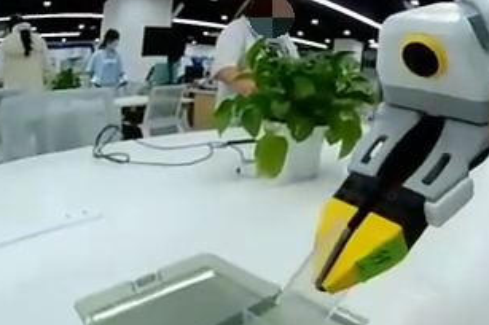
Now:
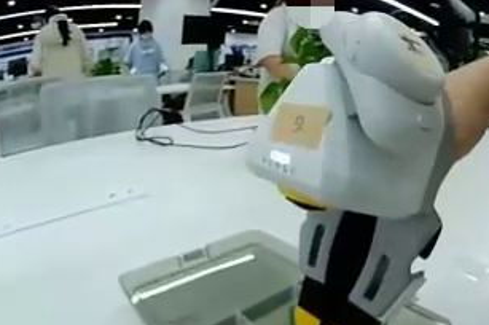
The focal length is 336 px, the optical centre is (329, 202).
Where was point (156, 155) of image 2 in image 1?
[113, 173]
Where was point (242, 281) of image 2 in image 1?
[193, 307]
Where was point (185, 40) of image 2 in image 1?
[145, 52]
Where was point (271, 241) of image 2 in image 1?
[223, 265]
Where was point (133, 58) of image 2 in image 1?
[94, 67]
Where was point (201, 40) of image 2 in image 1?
[161, 52]
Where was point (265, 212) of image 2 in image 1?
[217, 234]
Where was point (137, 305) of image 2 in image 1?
out of view
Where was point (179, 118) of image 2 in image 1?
[137, 132]
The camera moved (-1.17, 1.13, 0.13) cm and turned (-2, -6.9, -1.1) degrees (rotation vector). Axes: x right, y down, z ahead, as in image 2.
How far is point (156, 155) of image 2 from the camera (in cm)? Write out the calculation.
In image 1: (113, 173)
Lens distortion: too large to triangulate
Estimated depth ≈ 71.9 cm
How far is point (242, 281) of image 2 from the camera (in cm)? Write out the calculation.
In image 1: (193, 307)
Lens distortion: too large to triangulate
Estimated depth ≈ 28.7 cm
